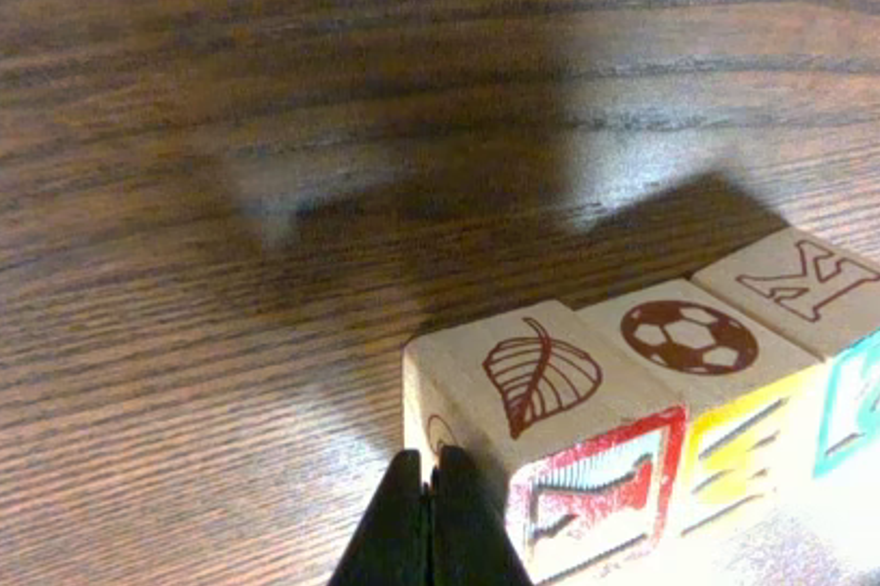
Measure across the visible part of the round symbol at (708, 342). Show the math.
Actual size ≈ 2.1 cm
Edges: (624, 321), (756, 354)
Size in pixels = sqrt((756 - 624)^2 + (354 - 321)^2) = 136 px
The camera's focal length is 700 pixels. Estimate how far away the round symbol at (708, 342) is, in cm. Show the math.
Distance = focal length * actual size / size in pixels = 700 * 2.1 / 136 = 10.8 cm
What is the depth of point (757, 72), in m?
0.121
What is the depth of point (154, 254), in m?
0.085
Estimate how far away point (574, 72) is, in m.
0.103
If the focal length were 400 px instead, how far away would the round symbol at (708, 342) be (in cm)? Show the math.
Distance = focal length * actual size / size in pixels = 400 * 2.1 / 136 = 6.2 cm
